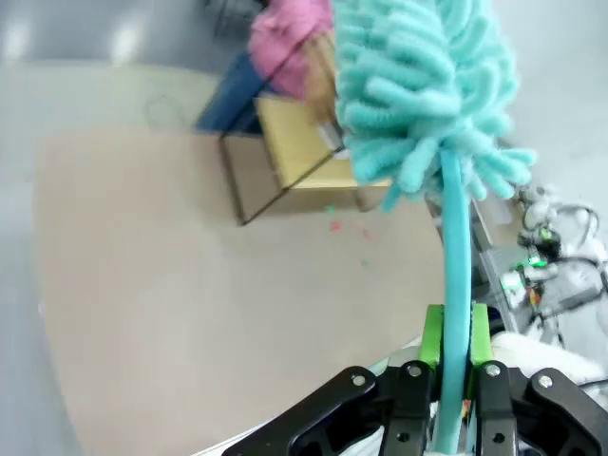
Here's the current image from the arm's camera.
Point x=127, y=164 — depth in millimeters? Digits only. 613
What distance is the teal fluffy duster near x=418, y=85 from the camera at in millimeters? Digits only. 123
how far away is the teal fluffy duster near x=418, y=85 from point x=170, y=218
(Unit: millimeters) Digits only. 633
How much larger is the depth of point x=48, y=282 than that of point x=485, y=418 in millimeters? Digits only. 340
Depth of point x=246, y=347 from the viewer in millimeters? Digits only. 693
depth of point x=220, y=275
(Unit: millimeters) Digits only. 719
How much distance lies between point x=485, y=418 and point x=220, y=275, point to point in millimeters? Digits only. 686
